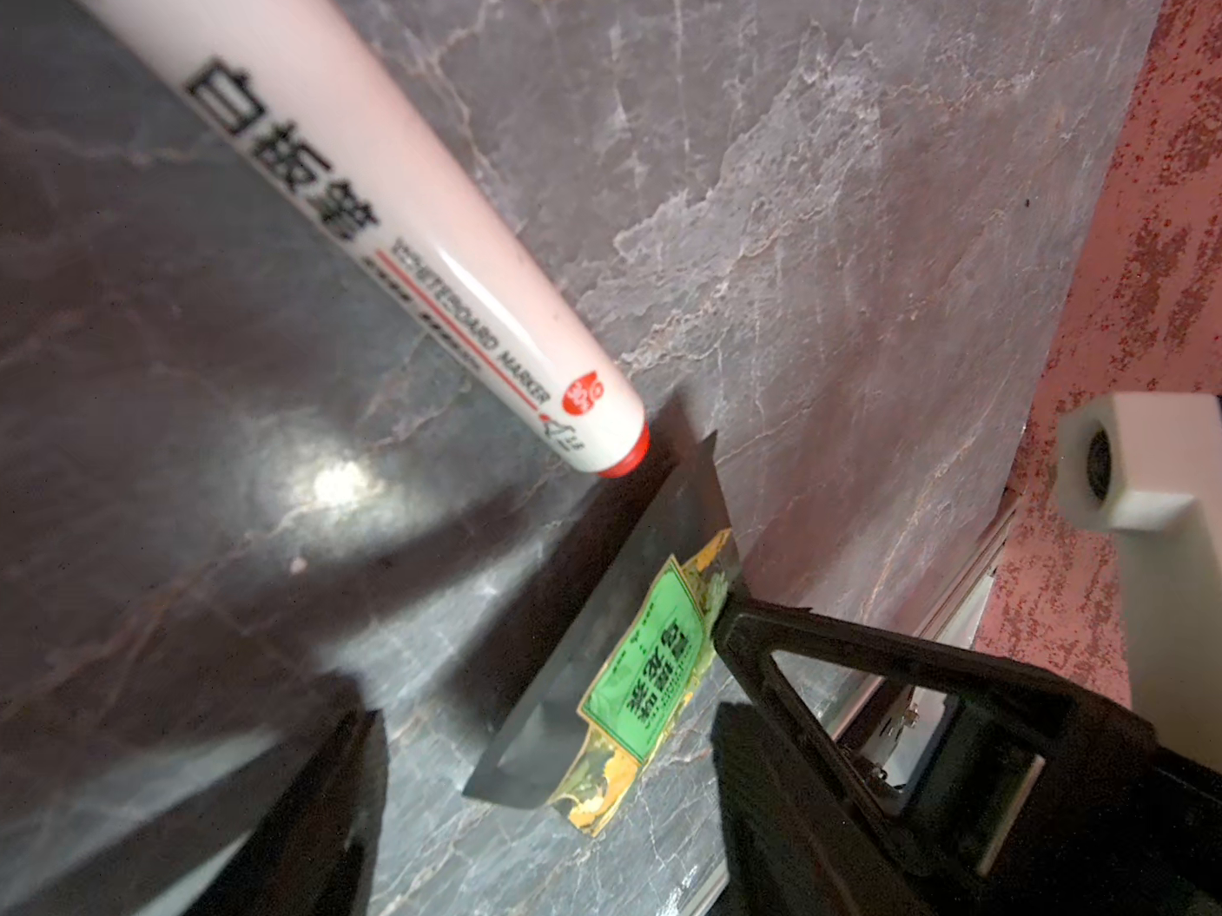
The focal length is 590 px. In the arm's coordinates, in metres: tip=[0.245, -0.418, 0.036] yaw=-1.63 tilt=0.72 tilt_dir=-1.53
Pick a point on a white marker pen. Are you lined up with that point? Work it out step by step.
White marker pen: pixel (374, 186)
Spot straight below the gripper: (475, 653)
Offset right in the picture: about -0.018 m
Offset up in the picture: about 0.079 m
Picture right, in the arm's axes = (cos(yaw), sin(yaw)) = (cos(-1.63), sin(-1.63)) = (-0.059, -0.998)
Picture up, in the arm's axes = (-sin(yaw), cos(yaw)) = (0.998, -0.059)
Move = offset right * picture right + offset up * picture up = -0.018 * (-0.059, -0.998) + 0.079 * (0.998, -0.059) = (0.080, 0.013) m
Goal = tip + move = (0.245, -0.418) + (0.080, 0.013) = (0.325, -0.405) m
Length of the move = sqrt(0.080^2 + 0.013^2) = 0.081 m
Lined up (within 0.02 m)? 0.081 >= 0.02, so no
